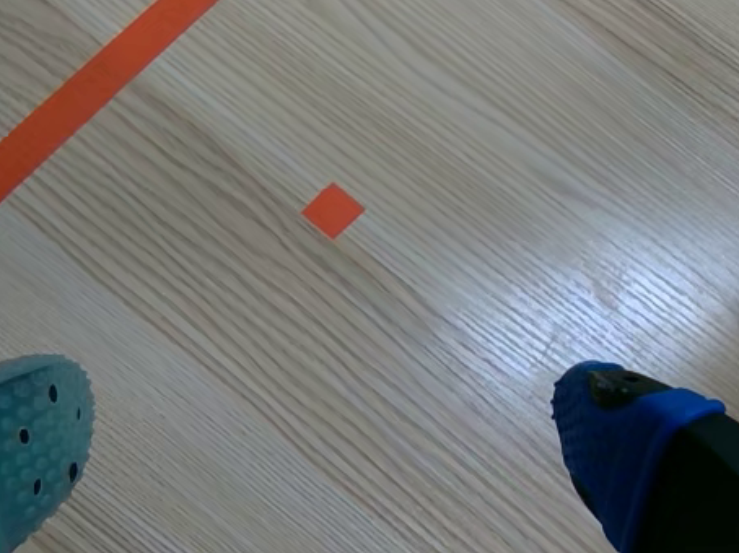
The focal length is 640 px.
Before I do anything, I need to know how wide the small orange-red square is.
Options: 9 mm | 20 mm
20 mm
